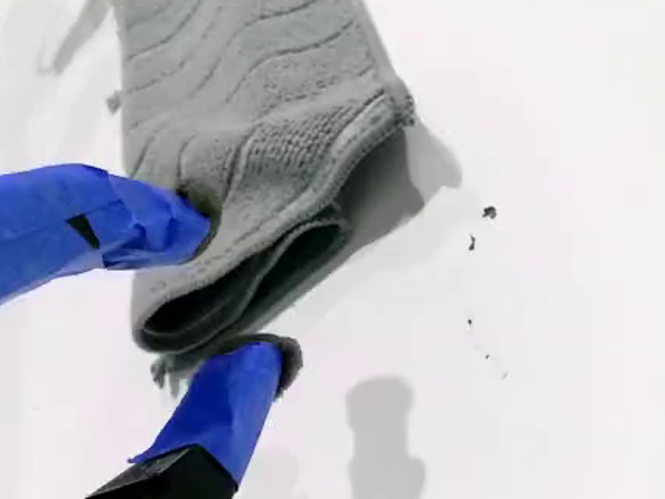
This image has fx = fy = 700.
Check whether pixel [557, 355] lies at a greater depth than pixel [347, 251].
No

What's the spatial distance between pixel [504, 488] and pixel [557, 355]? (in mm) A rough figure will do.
27

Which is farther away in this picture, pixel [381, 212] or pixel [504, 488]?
pixel [381, 212]

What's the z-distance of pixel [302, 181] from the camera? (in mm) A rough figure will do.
163

